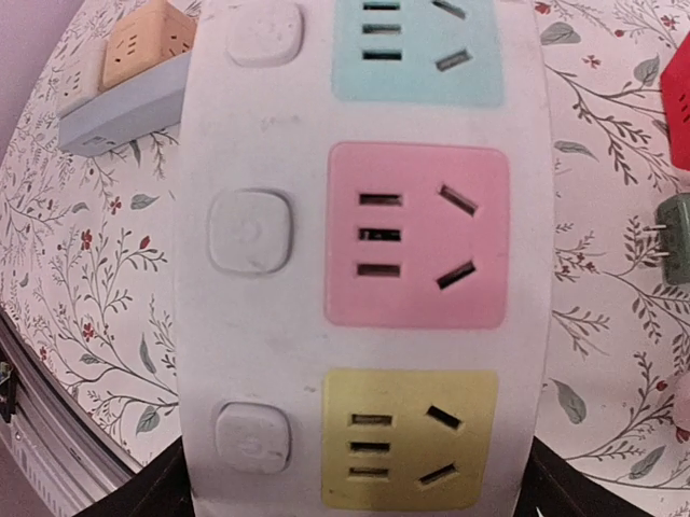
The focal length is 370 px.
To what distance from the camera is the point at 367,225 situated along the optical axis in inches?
2.59

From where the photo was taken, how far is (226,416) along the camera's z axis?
2.68 inches

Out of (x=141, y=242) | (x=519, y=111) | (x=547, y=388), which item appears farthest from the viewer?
(x=141, y=242)

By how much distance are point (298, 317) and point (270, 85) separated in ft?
0.151

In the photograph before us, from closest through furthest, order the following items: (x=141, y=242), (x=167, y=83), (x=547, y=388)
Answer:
1. (x=547, y=388)
2. (x=167, y=83)
3. (x=141, y=242)

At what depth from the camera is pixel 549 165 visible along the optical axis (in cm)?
6.3

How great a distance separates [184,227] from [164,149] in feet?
0.699

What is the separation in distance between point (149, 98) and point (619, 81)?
0.287 meters

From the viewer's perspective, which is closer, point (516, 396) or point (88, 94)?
point (516, 396)

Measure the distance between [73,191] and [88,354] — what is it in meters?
0.155

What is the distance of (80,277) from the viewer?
0.253 meters

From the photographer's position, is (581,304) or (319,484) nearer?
(319,484)

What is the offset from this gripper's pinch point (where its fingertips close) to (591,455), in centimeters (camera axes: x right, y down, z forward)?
(11.7, 4.3, 3.9)

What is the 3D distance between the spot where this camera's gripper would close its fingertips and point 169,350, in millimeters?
164

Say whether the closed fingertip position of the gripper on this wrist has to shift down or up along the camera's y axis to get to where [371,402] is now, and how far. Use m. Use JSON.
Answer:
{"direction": "up", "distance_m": 0.025}

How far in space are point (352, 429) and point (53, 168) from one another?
0.416m

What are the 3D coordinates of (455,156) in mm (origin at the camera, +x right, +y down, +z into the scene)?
(20, -18, 64)

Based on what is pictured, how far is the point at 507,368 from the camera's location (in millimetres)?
63

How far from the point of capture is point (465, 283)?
64 millimetres

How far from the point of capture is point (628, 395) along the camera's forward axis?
0.132 meters

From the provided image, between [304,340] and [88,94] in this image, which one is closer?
[304,340]

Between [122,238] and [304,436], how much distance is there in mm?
242

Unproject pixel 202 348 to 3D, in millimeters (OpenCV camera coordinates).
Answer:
(-29, 19, 70)

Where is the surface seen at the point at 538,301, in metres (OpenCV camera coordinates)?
(0.036, 0.008, 0.063)

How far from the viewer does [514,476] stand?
6.3 cm

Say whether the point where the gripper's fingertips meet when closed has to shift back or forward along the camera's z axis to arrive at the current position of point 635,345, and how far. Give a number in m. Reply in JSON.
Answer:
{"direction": "forward", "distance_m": 0.042}

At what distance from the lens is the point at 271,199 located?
0.221ft
